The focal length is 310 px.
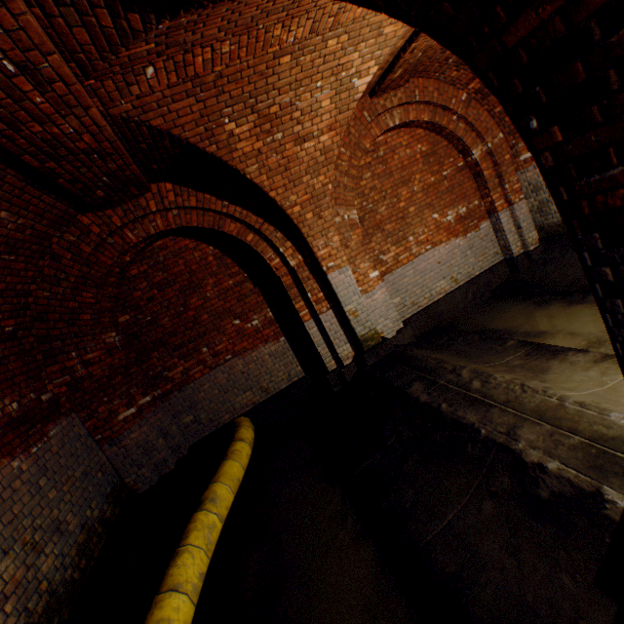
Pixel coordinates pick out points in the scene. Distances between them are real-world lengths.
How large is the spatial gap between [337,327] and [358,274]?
1.07 meters

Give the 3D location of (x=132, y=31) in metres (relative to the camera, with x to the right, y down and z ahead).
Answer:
(-1.24, -1.93, 2.15)

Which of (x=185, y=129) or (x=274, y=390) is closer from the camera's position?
(x=185, y=129)

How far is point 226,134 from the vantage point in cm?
390

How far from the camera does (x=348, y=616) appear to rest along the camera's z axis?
2613 mm

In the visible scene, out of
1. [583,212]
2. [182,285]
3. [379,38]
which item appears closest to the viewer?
[583,212]

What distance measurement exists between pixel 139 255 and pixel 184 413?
303 cm

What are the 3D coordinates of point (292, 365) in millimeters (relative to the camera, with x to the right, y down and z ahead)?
(-413, 1098, 6449)

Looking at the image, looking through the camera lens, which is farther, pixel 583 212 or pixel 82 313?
pixel 82 313

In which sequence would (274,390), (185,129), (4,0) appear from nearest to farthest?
1. (4,0)
2. (185,129)
3. (274,390)

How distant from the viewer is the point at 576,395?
10.1ft

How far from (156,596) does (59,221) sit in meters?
4.58

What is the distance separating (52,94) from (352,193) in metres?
4.56

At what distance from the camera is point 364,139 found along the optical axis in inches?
234

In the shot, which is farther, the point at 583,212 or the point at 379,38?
the point at 379,38

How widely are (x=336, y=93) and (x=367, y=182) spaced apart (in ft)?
7.33

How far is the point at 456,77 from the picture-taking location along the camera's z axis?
596 centimetres

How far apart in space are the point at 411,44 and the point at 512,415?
510 centimetres

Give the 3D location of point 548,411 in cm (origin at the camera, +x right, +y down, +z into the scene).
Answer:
(223, 94, 294)

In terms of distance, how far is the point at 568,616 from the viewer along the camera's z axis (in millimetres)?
1890

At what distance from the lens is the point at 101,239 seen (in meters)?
4.77

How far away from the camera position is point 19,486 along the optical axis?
3354 millimetres

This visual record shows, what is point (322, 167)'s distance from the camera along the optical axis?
4973 millimetres
